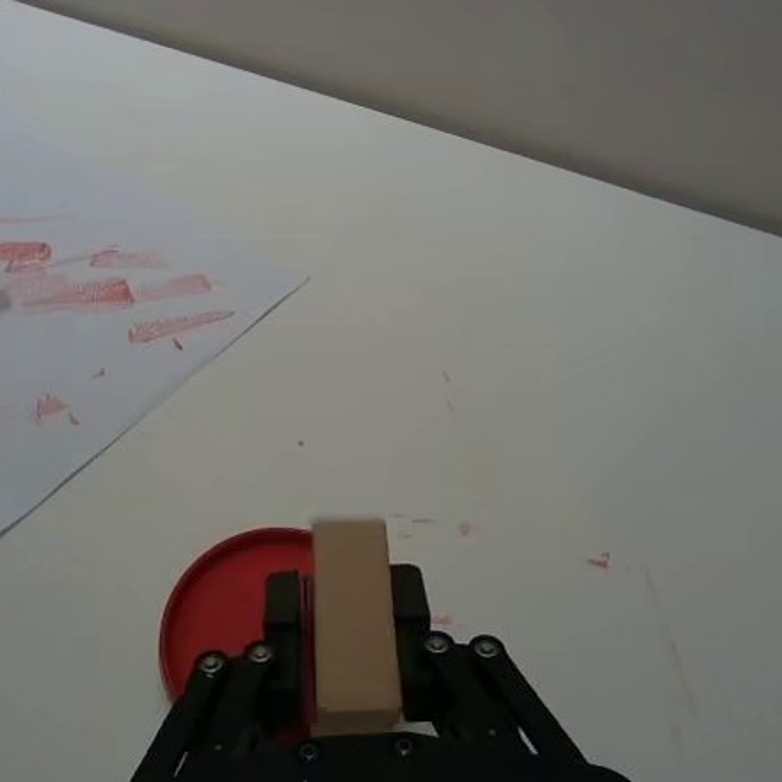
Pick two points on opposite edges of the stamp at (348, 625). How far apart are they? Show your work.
True size ≈ 1.6 cm
Edges: (315, 626), (393, 625)
Size in pixels = √((393 − 315)² + (626 − 625)²) = 78 px
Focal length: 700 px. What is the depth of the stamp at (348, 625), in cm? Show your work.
Distance from the camera = focal length × true size / size in pixels = 700 × 1.6 / 78 = 14.4 cm
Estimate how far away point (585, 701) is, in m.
0.19
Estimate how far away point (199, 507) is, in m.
0.22
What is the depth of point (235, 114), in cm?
37.9
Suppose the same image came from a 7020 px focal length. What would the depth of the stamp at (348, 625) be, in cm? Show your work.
Distance from the camera = focal length × true size / size in pixels = 7020 × 1.6 / 78 = 144.0 cm
